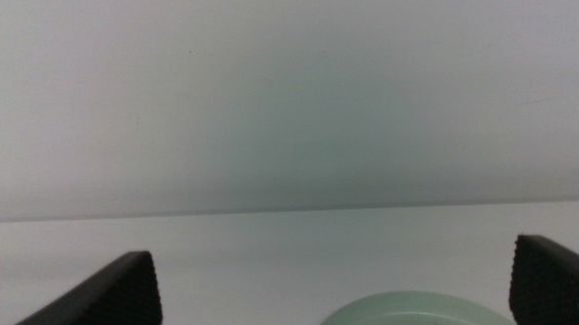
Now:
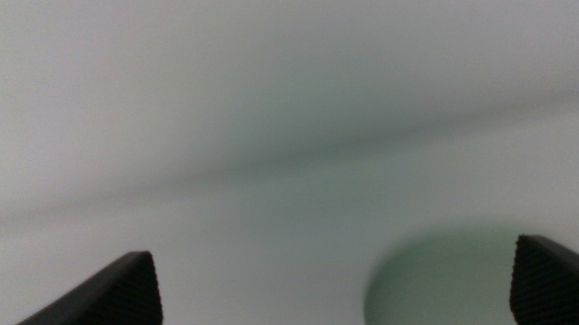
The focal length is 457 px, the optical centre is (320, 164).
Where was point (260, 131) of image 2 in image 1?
[213, 225]
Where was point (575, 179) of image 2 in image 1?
out of view
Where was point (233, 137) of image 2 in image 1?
[182, 225]
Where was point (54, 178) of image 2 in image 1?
out of view
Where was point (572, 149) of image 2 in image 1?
hidden
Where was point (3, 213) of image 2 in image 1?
out of view
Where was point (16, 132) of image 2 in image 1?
out of view
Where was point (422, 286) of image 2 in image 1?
out of view
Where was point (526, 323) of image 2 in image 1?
on the gripper
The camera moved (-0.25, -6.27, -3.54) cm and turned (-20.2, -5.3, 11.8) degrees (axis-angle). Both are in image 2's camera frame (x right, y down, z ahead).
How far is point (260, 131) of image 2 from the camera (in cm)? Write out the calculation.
Match in image 1: (213, 225)
Lens distortion: small
With the camera's turn undone = (213, 225) rotated by (20.2, 5.3, -11.8) degrees = (254, 80)
Parallax in y = 80 − 131 = -51 px
Pixels from centre = 80 − 164 = -84 px
Depth = (focal length × move down − pixels from centre × move ahead) ÷ parallax = (457 × (-6.27) − (-84) × (-3.54)) ÷ (-51) = (-2865.39 − 297.36) ÷ (-51) = -3162.75 ÷ (-51) = 62.0 cm
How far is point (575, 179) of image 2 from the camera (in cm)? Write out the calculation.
Match in image 1: out of view, so can't triangulate
Depth by eye ≈ 44.1 cm
